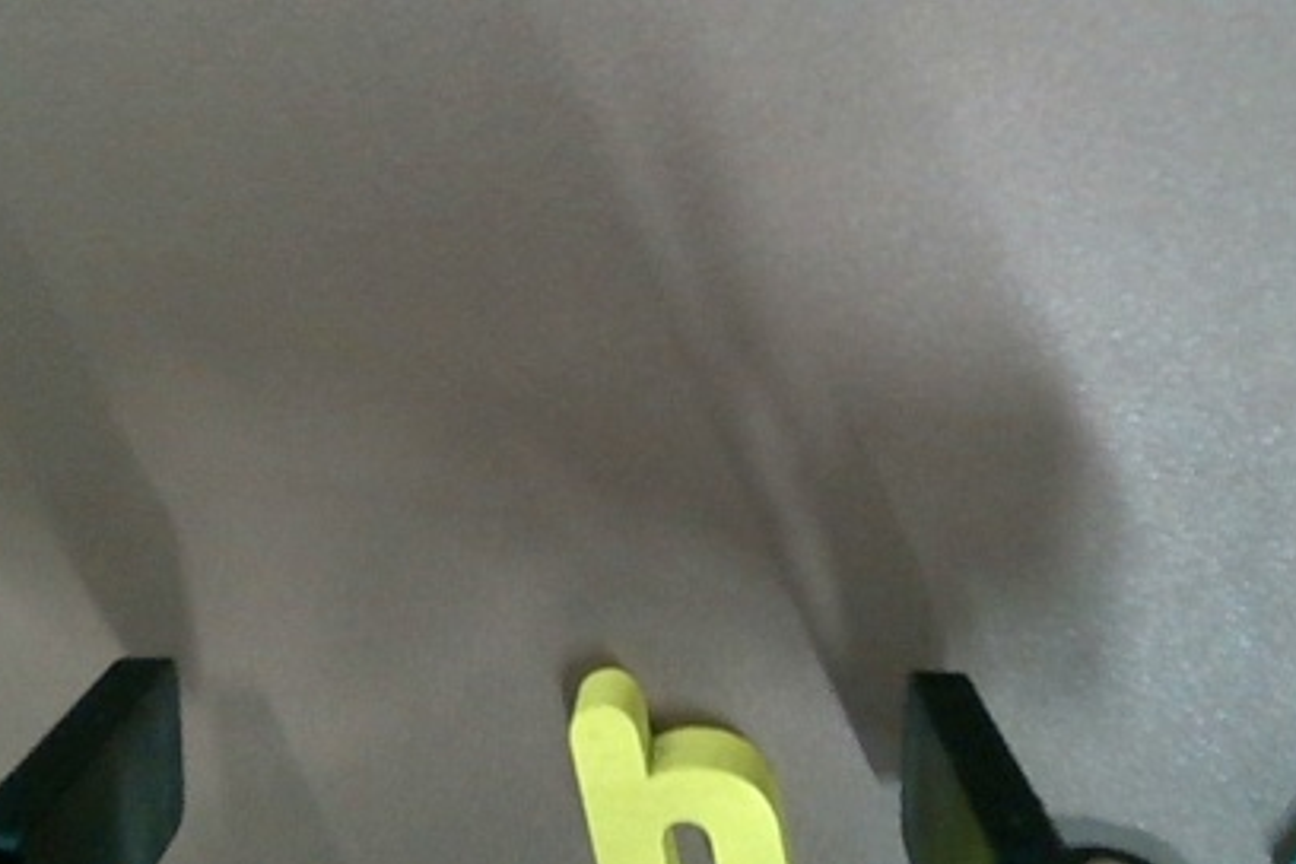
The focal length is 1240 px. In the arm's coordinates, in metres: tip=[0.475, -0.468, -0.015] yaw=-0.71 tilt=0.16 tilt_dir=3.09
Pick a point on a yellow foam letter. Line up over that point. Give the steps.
Yellow foam letter: at (700, 776)
Where the gripper would land: (545, 729)
Gap right in the image ≈ 0.022 m
Gap up in the image ≈ 0.005 m, ignoring height (the point only appears below the landing spot because of the viewpoint)
Image right, in the arm's axes = (cos(yaw), sin(yaw)) = (cos(-0.71), sin(-0.71)) = (0.758, -0.652)
Image up, in the arm's axes = (-sin(yaw), cos(yaw)) = (0.652, 0.758)
Move = gap right × image right + gap up × image up = 0.022 × (0.758, -0.652) + 0.005 × (0.652, 0.758) = (0.020, -0.011) m
New position = tip + move = (0.475, -0.468) + (0.020, -0.011) = (0.495, -0.479) m
Distance to move = √(0.020² + (-0.011)²) = 0.023 m
Lined up already (within 0.02 m)? 0.023 ≥ 0.02, so no
